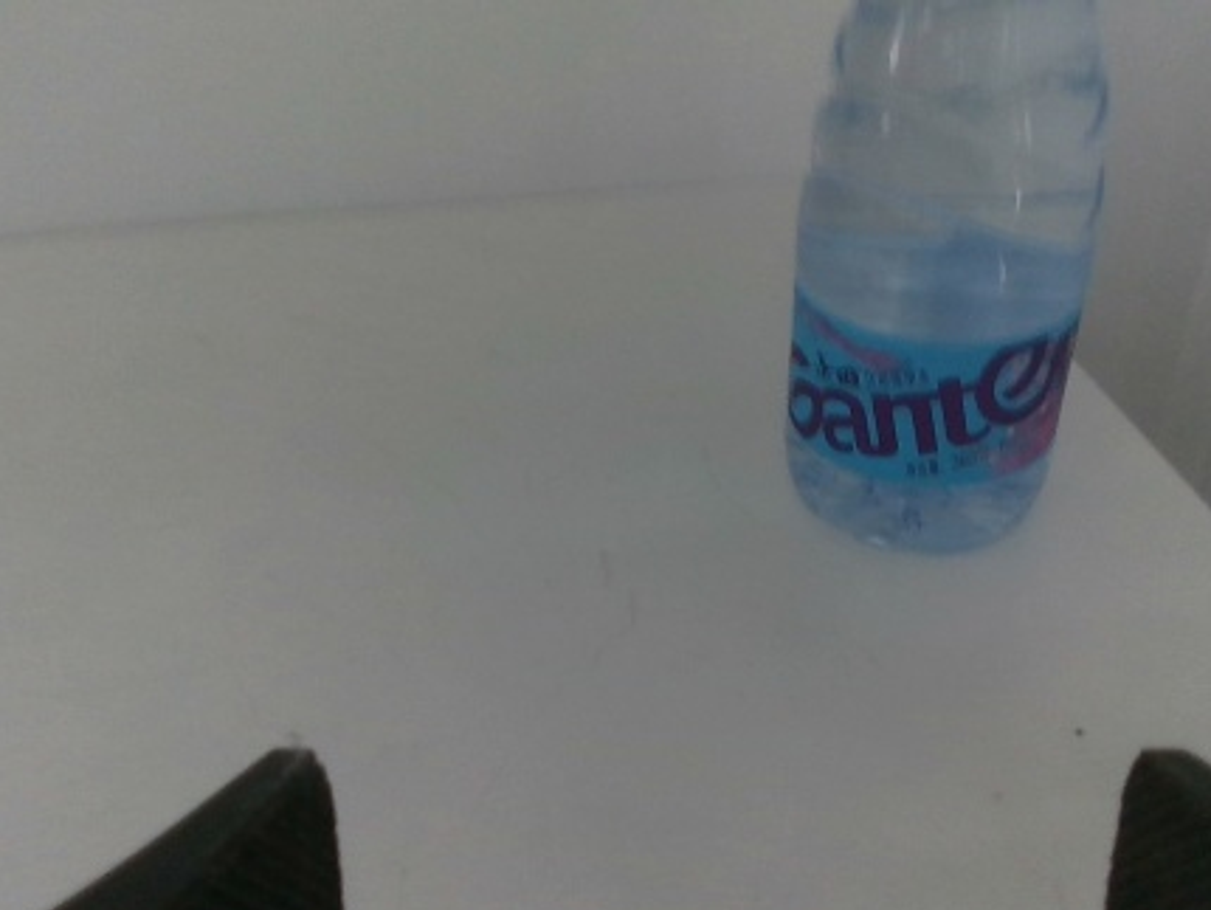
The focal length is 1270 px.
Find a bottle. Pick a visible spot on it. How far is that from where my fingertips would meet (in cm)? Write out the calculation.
Where the fingertips would meet: at (723, 843), depth ≈ 11.9 cm
Bottle: at (956, 164), depth ≈ 25.2 cm
Ahead = object depth - fingertip depth = 25.2 - 11.9 = 13.3 cm
Right of the fingertips ≈ 5.3 cm
Down from the fingertips ≈ -9.8 cm
Distance = sqrt(ahead^2 + right^2 + down^2) = sqrt(13.3^2 + 5.3^2 + (-9.8)^2) = 17.3 cm
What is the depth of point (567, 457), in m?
0.35
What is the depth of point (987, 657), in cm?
29.0
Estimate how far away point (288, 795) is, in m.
0.10
